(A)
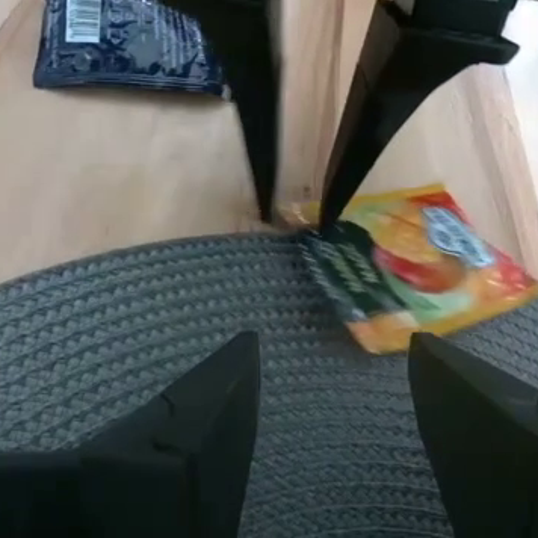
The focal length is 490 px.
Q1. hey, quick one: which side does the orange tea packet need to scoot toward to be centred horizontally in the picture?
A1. Left

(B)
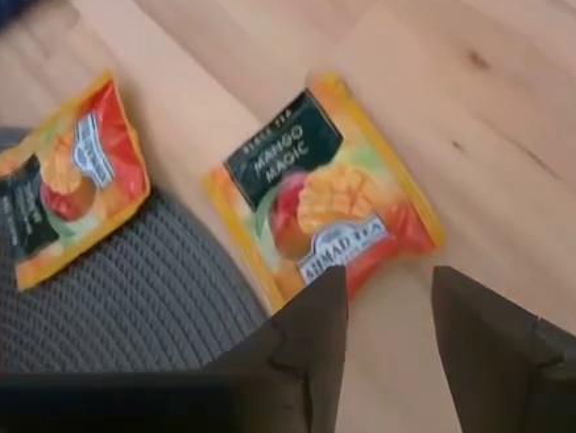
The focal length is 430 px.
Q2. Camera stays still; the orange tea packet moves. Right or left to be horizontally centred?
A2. Right

